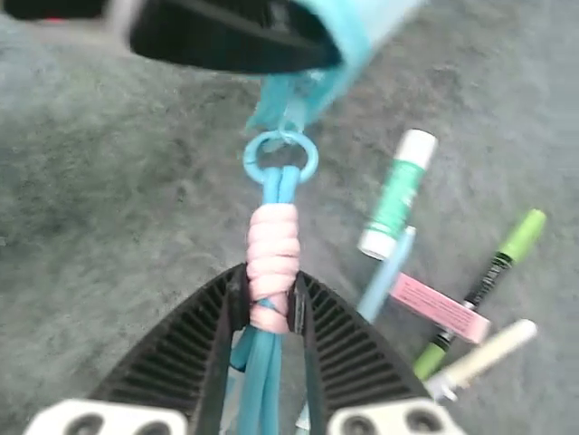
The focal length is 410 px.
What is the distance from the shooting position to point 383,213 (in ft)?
0.79

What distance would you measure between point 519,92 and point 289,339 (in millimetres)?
236

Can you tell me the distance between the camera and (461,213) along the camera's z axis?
10.69 inches

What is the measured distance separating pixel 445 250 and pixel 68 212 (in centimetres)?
22.5

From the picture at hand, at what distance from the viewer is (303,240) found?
244mm

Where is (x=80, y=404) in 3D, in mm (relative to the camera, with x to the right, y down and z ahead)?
(-39, 34, 74)

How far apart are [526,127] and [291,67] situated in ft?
0.74

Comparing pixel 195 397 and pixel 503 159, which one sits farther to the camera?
pixel 503 159

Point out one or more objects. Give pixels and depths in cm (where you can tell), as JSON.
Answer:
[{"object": "light-blue pen", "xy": [384, 273], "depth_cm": 24.5}, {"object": "blue ring", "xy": [281, 157]}, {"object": "glue stick", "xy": [397, 194], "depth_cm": 24.2}, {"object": "pink-wrapped zipper pull cord", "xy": [272, 246]}]

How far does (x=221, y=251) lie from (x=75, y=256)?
2.96 inches

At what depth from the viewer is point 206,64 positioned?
119mm

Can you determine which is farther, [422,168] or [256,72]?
[422,168]

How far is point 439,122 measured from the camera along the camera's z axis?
0.898ft

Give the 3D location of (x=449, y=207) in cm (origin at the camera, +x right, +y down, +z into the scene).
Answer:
(10.0, -0.7, 27.0)

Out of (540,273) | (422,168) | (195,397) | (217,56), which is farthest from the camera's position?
(540,273)

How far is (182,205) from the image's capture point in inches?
9.06

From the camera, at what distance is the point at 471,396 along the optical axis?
26.0cm

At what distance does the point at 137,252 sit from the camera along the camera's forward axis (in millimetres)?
223
